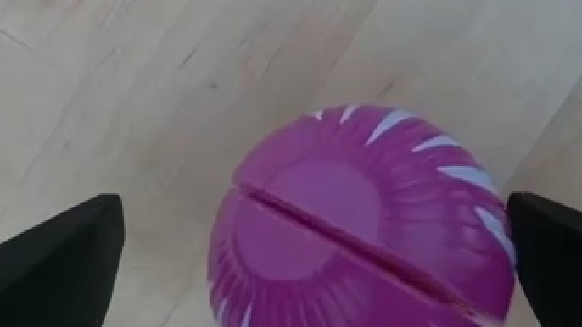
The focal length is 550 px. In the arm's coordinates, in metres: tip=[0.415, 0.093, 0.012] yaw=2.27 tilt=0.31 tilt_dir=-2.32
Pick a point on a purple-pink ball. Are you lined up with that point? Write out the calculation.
Purple-pink ball: at (360, 256)
Going straight down, the gripper lands at: (320, 222)
Gap right in the picture ≈ 0.005 m
Gap up in the picture ≈ -0.002 m
Picture right, in the arm's axes = (cos(yaw), sin(yaw)) = (cos(2.27), sin(2.27)) = (-0.644, 0.765)
Picture up, in the arm's axes = (-sin(yaw), cos(yaw)) = (-0.765, -0.644)
Move = gap right × picture right + gap up × picture up = 0.005 × (-0.644, 0.765) + (-0.002) × (-0.765, -0.644) = (-0.002, 0.005) m
Target = tip + move = (0.415, 0.093) + (-0.002, 0.005) = (0.413, 0.098) m
Length of the move = √((-0.002)² + 0.005²) = 0.005 m
Lined up (within 0.02 m)? 0.005 < 0.02, so yes
